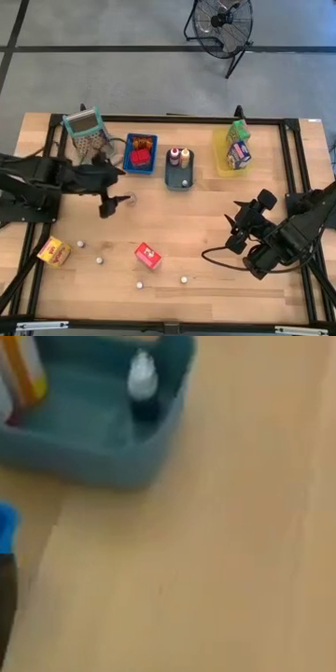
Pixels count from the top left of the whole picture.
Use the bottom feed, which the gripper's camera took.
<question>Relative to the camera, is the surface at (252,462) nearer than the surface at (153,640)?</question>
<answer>no</answer>
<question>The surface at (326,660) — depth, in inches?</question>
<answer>11.8 inches</answer>
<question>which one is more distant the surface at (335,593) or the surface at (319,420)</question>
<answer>the surface at (319,420)</answer>
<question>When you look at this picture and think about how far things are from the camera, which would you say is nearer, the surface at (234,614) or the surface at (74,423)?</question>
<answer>the surface at (234,614)</answer>
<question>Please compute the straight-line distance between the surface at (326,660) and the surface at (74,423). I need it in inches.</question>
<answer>8.2 inches</answer>
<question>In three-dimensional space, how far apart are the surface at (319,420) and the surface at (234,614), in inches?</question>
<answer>5.6 inches</answer>
